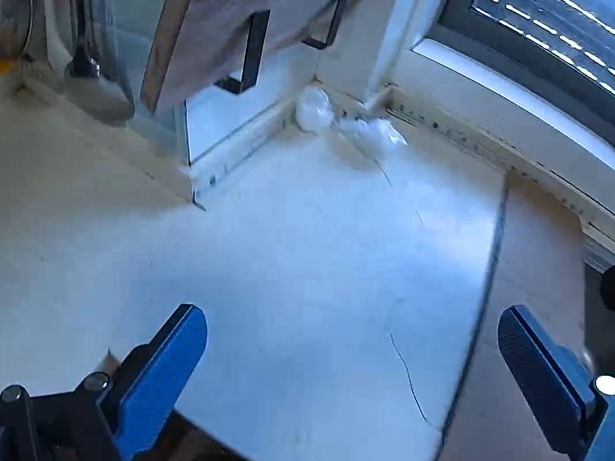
(1) Is the corner wad seen at 312,110 less than 10 cm wide from edge to edge?
(1) No
(2) Yes
Solution: 2
(2) With respect to the outer wad seen at 372,134, what is the relative position of the corner wad seen at 312,110 along the camera's left/right, up/down and forward/back axes?
(1) left by 8.5 cm, up by 3.4 cm and back by 1.1 cm
(2) right by 8.5 cm, up by 3.4 cm and back by 1.1 cm
(3) right by 8.5 cm, down by 3.4 cm and back by 1.1 cm
(4) left by 8.5 cm, down by 3.4 cm and back by 1.1 cm
Solution: 1
